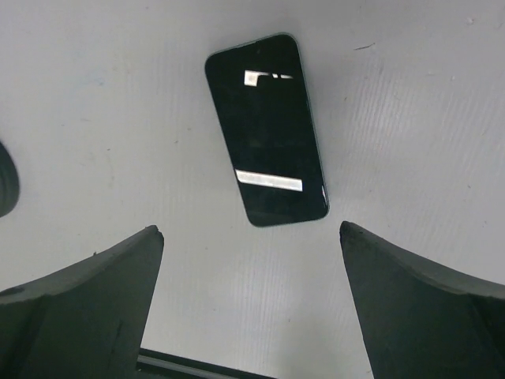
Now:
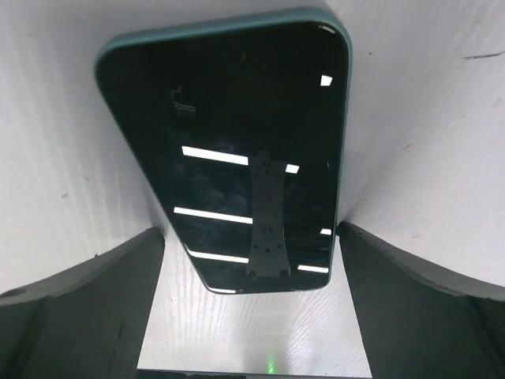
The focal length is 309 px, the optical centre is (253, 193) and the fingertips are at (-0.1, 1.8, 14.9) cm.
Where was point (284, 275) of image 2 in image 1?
[296, 202]
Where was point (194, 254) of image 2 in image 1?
[241, 181]
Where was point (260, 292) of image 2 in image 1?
[279, 224]
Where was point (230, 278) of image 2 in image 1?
[262, 205]
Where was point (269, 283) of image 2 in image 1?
[286, 212]
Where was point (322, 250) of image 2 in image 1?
[316, 173]
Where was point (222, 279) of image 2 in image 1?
[258, 206]
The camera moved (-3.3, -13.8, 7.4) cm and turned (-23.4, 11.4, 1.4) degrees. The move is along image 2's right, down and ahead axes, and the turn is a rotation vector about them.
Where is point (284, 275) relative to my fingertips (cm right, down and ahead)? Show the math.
Match in image 1: (296, 202)
Lens distortion: small
Without the rotation = (296, 202) rotated by (23.4, -11.4, -1.4) degrees = (233, 69)
Shift in y = 69 - 275 = -206 px
Pixels from centre = 69 - 193 = -124 px
Depth = (focal length * move down - pixels from centre * move ahead) / shift = (309 * (-13.8) - (-124) * 7.4) / (-206) = (-4264.2 - (-917.6)) / (-206) = -3346.6 / (-206) = 16.2 cm
Right of the camera = (x - centre x) * depth / focal length = (284 - 253) * 16.2 / 309 = 1.6 cm
Down from the camera = (y - centre y) * depth / focal length = (275 - 193) * 16.2 / 309 = 4.3 cm
From the fingertips = (right, down, depth) - fingertips = (1.6, 4.3, 16.2) - (-0.1, 1.8, 14.9) = (1.7, 2.5, 1.3) cm
If I closed now, would that point be between the fingertips? no
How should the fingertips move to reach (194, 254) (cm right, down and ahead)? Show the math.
Match in image 1: (241, 181)
Lens distortion: small
Without the rotation = (241, 181) rotated by (23.4, -11.4, -1.4) degrees = (170, 43)
Shift in y = 43 - 254 = -211 px
Pixels from centre = 43 - 193 = -150 px
Depth = (focal length * move down - pixels from centre * move ahead) / shift = (309 * (-13.8) - (-150) * 7.4) / (-211) = (-4264.2 - (-1110)) / (-211) = -3154.2 / (-211) = 14.9 cm
Right of the camera = (x - centre x) * depth / focal length = (194 - 253) * 14.9 / 309 = -2.8 cm
Down from the camera = (y - centre y) * depth / focal length = (254 - 193) * 14.9 / 309 = 2.9 cm
From the fingertips = (right, down, depth) - fingertips = (-2.8, 2.9, 14.9) - (-0.1, 1.8, 14.9) = (-2.7, 1.1, 0.0) cm
If I closed now, would that point be between the fingertips? maybe
